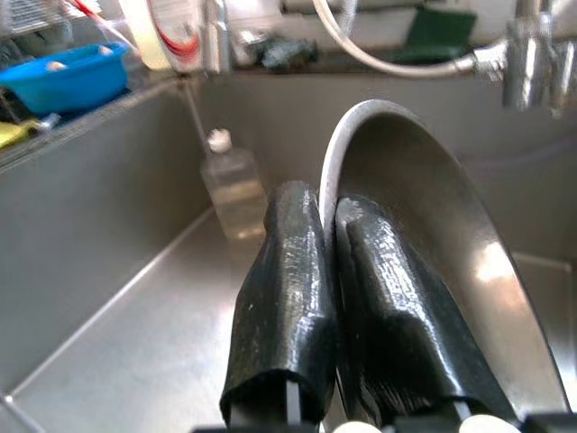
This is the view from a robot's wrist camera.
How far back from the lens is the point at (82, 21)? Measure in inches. Looks like 23.3 in.
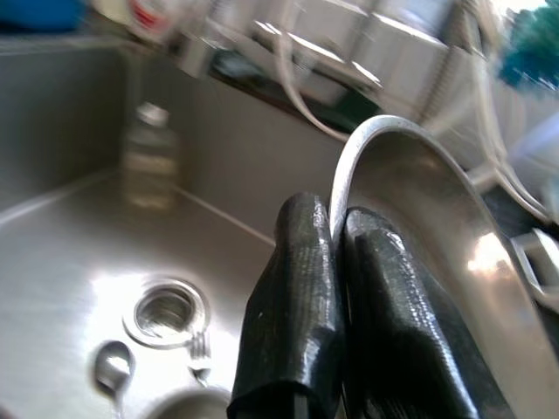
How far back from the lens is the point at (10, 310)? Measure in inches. Looks like 15.6 in.
